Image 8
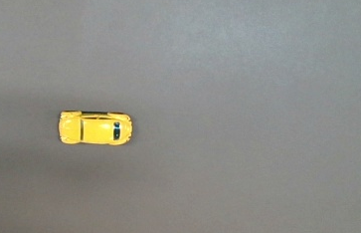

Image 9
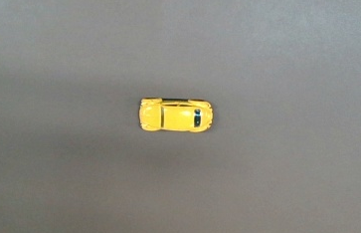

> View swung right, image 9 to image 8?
Yes.
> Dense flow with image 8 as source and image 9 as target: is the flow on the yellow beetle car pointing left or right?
Right.
